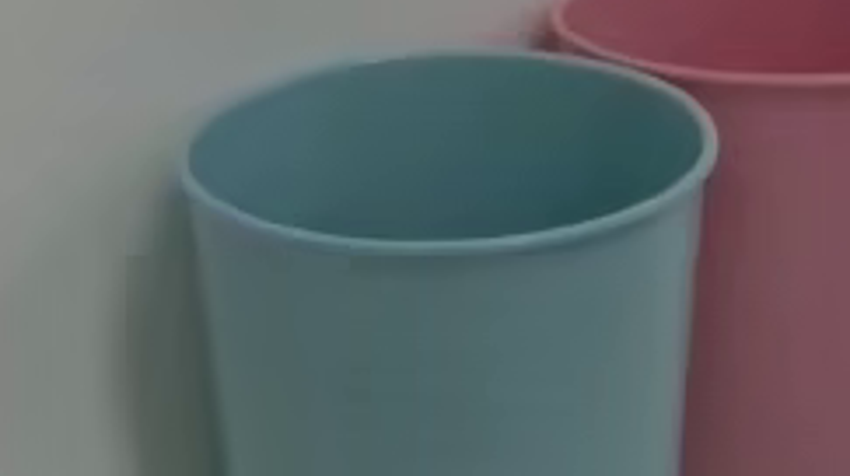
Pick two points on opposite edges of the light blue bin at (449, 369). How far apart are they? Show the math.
True span ≈ 14.6 cm
Edges: (223, 415), (675, 464)
Apparent span = √((675 - 223)² + (464 - 415)²) = 455 px
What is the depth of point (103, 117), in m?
0.456
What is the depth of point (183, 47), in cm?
46.6
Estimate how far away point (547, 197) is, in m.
0.500
